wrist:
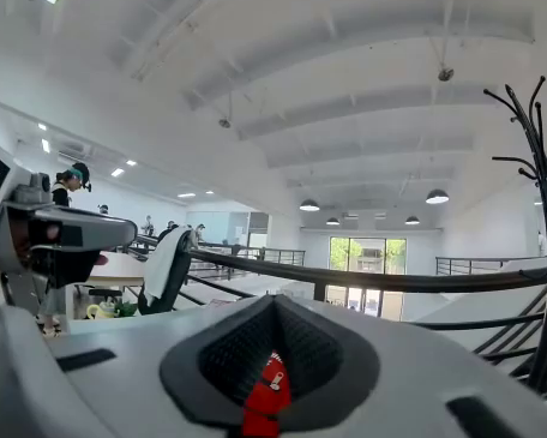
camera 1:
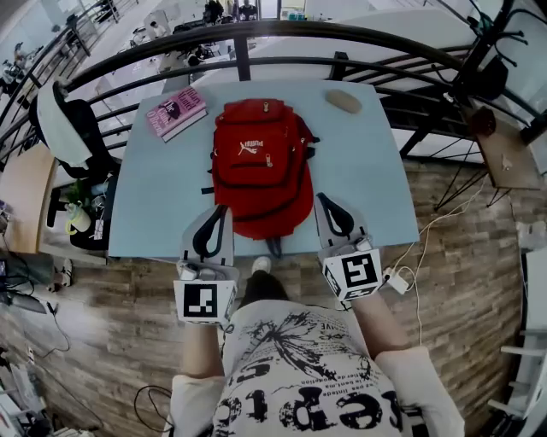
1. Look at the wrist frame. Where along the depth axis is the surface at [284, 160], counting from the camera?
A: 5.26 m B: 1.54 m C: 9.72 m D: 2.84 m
A
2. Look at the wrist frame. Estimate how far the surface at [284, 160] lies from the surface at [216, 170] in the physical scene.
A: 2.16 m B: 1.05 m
A
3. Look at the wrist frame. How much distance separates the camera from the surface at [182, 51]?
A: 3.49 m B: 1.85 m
B
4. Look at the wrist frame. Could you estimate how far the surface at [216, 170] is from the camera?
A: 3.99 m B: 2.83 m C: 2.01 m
A
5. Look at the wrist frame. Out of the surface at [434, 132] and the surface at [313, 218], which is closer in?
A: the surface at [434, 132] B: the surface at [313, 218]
A
